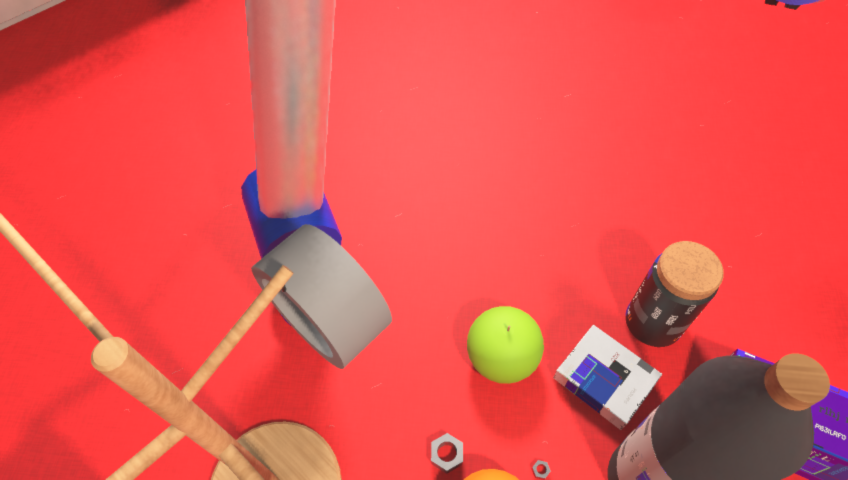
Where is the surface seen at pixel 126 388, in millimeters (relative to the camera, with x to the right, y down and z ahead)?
(-158, 79, 333)

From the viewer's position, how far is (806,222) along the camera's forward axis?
2.593 ft

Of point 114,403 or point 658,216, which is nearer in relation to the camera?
point 114,403

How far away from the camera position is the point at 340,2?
3.394 feet

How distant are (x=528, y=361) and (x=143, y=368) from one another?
0.405 m

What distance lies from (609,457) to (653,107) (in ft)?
1.654

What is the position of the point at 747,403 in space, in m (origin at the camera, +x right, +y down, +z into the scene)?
(0.205, 0.103, 0.396)

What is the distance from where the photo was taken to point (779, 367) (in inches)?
14.67

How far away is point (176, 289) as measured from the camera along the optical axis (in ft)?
2.497

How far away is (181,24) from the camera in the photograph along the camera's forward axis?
3.329 feet

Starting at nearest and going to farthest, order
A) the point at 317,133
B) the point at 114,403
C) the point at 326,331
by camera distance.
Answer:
the point at 326,331 < the point at 317,133 < the point at 114,403

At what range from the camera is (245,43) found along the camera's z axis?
98.8 centimetres

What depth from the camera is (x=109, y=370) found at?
310 mm

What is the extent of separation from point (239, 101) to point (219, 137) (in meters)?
0.071

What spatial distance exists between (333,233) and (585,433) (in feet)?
1.113

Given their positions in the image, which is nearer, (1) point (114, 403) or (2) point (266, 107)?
(2) point (266, 107)

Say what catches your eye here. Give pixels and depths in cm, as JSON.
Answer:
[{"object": "bottle", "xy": [728, 423], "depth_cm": 40.7}, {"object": "jar", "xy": [674, 293], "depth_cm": 60.8}]

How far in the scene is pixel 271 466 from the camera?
0.636m
